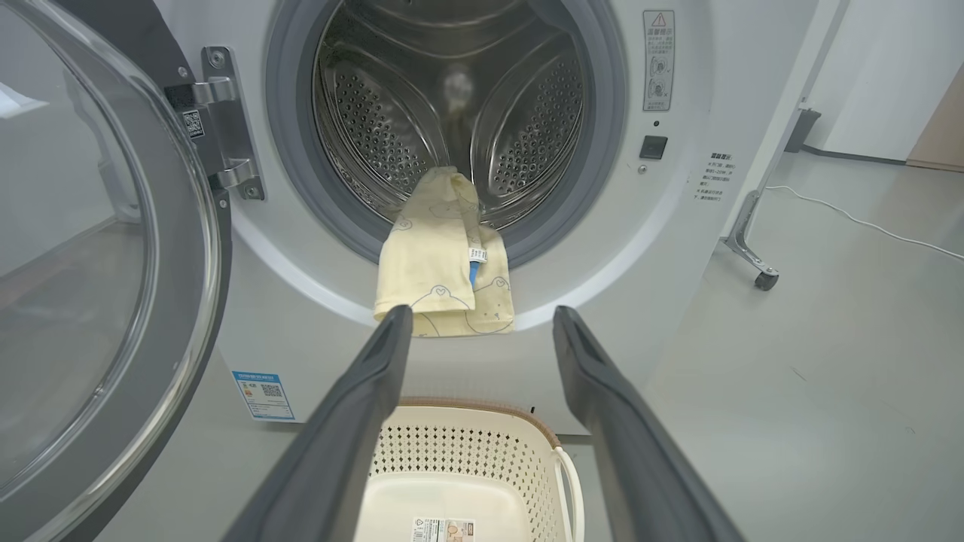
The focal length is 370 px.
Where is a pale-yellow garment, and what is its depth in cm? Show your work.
Location: (423, 262)
Endpoints: (381, 251), (504, 251)
Apparent size = 504 − 381 = 123 px
Physical size ≈ 13.8 cm
Depth = focal length × physical size / apparent size = 370 × 13.8 / 123 = 41.5 cm
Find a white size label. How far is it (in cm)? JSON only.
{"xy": [657, 91], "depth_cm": 33.3}
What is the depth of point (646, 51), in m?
0.32
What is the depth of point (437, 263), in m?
0.41
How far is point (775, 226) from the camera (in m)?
1.33
